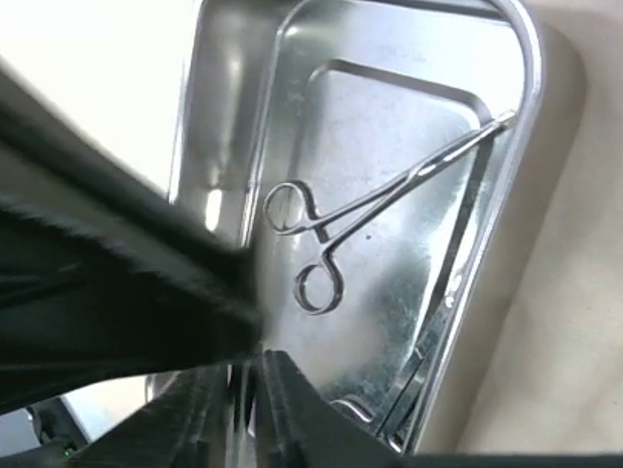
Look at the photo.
[request] What is the distance between the camera and the point at (394, 421)?
a. 50.4cm
b. 12.6cm
c. 25.2cm
[reply] c
[request] How far is the point at (82, 370) from where the picture was taken?
a. 2.6cm
b. 9.7cm
c. 5.0cm
[reply] b
[request] Which is closer: the point at (302, 390), the point at (219, 153)?
a. the point at (302, 390)
b. the point at (219, 153)
[reply] a
[request] Identify whichever of the point at (456, 173) and the point at (19, 387) lies farther from the camera.
a. the point at (19, 387)
b. the point at (456, 173)
[reply] b
[request] What's the z-distance of the point at (460, 421) from the camera?
a. 22.5cm
b. 41.8cm
[reply] a
